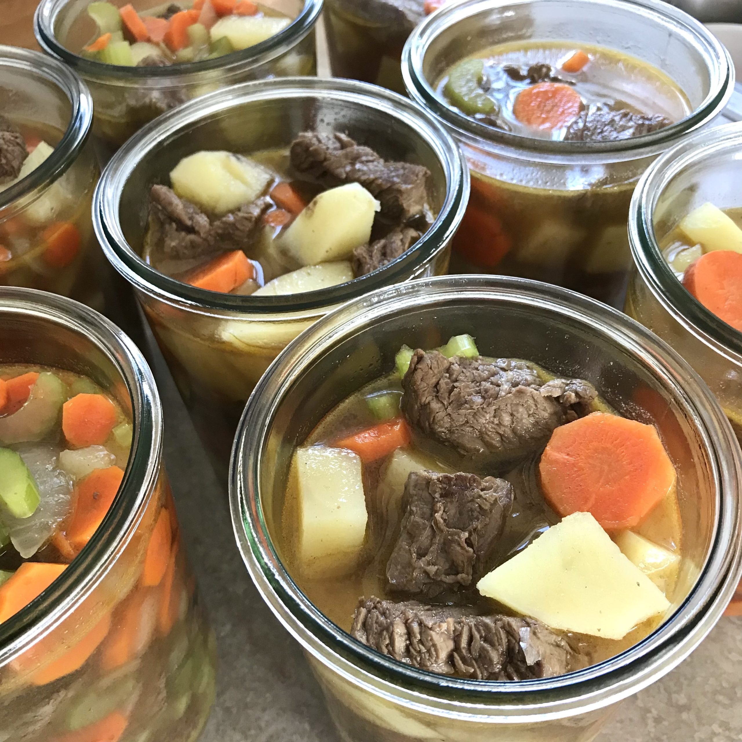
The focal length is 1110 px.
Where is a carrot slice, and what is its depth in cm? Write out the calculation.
Position in the image: (605, 469)
Opposite edges: (538, 464), (675, 475)
Size in the image = sqrt((675 - 538)**2 + (475 - 464)**2) = 137 px
True size ~ 3.2 cm
Depth = focal length * true size / size in the image = 1110 * 3.2 / 137 = 25.9 cm
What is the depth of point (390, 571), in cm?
24.8
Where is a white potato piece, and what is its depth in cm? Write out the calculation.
Position in the image: (576, 582)
Opposite edges: (486, 575), (667, 600)
Size in the image = sqrt((667 - 486)**2 + (600 - 575)**2) = 183 px
True size ~ 3.9 cm
Depth = focal length * true size / size in the image = 1110 * 3.9 / 183 = 23.7 cm
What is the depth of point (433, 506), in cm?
25.2
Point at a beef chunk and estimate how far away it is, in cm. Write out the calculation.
Position in the image: (462, 642)
Opposite edges: (353, 622), (580, 662)
Size in the image = sqrt((580 - 353)**2 + (662 - 622)**2) = 230 px
True size ~ 4.7 cm
Depth = focal length * true size / size in the image = 1110 * 4.7 / 230 = 22.7 cm
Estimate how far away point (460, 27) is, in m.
0.37
